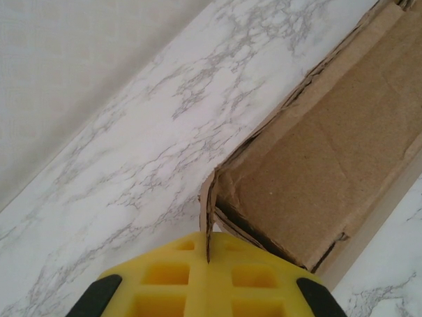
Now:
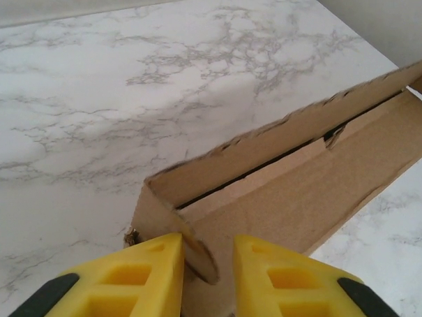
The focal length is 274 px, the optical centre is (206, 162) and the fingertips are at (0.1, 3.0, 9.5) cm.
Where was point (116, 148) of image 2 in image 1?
[190, 174]
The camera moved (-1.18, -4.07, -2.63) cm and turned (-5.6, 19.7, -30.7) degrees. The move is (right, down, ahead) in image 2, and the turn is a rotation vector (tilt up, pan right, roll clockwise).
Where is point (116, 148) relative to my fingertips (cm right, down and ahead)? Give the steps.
Match in image 1: (190, 174)
Lens distortion: small
Corrected for the turn = (190, 174) rotated by (5.6, -19.7, 30.7) degrees = (97, 111)
Parallax in y = 111 - 148 = -37 px
Pixels from centre = 111 - 162 = -51 px
Depth = (focal length * move down - pixels from centre * move ahead) / parallax = (274 * (-4.07) - (-51) * (-2.63)) / (-37) = (-1115.18 - 134.13) / (-37) = -1249.31 / (-37) = 33.8 cm
Right of the camera ≈ -11.3 cm
Down from the camera ≈ -1.8 cm
Offset = (right, down, depth) - fingertips = (-11.3, -1.8, 33.8) - (0.1, 3.0, 9.5) = (-11.4, -4.8, 24.3) cm
Would closing now pinch that exact spot? no
